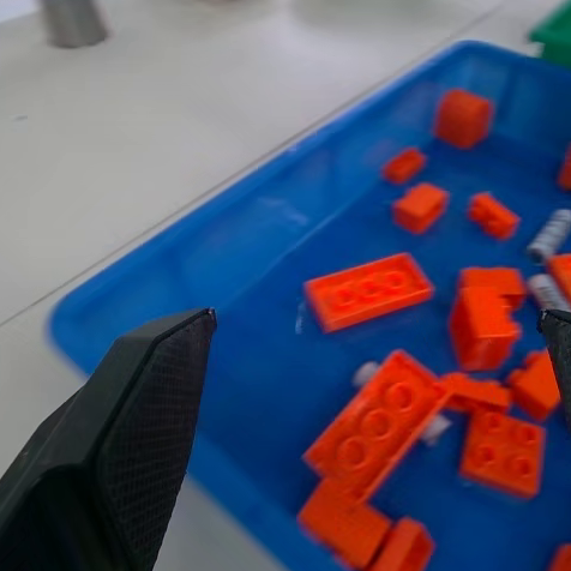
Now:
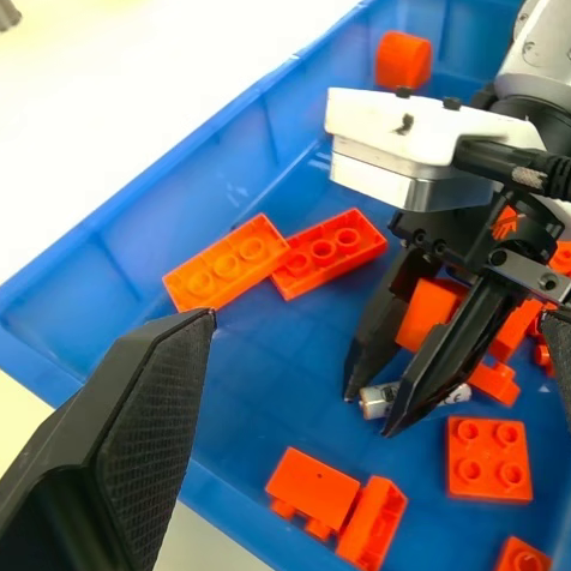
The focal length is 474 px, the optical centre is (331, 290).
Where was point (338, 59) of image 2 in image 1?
[405, 109]
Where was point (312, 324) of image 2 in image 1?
[354, 359]
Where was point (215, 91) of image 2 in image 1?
[280, 123]
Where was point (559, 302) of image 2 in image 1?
out of view
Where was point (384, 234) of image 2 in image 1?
[429, 282]
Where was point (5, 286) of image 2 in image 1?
[82, 285]
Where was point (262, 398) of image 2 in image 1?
[299, 425]
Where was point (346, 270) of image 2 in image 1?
[392, 311]
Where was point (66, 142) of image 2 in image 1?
[137, 153]
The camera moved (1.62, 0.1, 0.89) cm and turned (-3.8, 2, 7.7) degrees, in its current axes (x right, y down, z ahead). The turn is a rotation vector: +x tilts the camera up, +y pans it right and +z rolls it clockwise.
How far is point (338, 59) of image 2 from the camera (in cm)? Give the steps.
Match in image 1: (405, 109)
Lens distortion: small
Corrected for the turn = (405, 109) rotated by (3.8, -2, -7.7) degrees = (362, 65)
Shift in x = 362 - 338 = 24 px
Pixels from centre = 362 - 331 = 31 px
Depth = (focal length * move right - pixels from centre * move ahead) / shift = (474 * 1.62 - 31 * 0.89) / 24 = (767.88 - 27.59) / 24 = 740.29 / 24 = 30.8 cm
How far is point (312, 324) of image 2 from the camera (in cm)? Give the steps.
Match in image 1: (354, 359)
Lens distortion: small
Corrected for the turn = (354, 359) rotated by (3.8, -2, -7.7) degrees = (344, 325)
Shift in x = 344 - 312 = 32 px
Pixels from centre = 344 - 331 = 13 px
Depth = (focal length * move right - pixels from centre * move ahead) / shift = (474 * 1.62 - 13 * 0.89) / 32 = (767.88 - 11.57) / 32 = 756.31 / 32 = 23.6 cm
